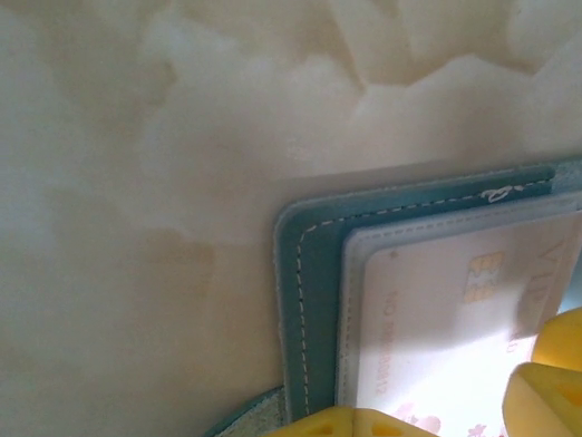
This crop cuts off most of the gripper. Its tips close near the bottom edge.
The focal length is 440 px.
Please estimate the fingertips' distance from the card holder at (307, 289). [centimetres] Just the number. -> 3.5
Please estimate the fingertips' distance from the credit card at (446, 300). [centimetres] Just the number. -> 3.4
